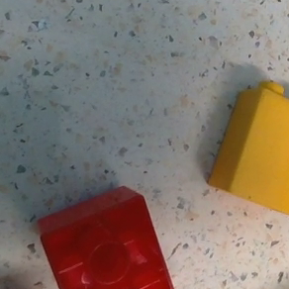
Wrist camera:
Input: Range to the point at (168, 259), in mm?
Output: The depth is 143 mm.
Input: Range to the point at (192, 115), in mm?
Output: The depth is 143 mm.
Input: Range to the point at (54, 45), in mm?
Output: The depth is 126 mm.
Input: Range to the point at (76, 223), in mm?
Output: The depth is 110 mm.
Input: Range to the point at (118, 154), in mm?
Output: The depth is 135 mm.
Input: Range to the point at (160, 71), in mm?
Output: The depth is 139 mm.
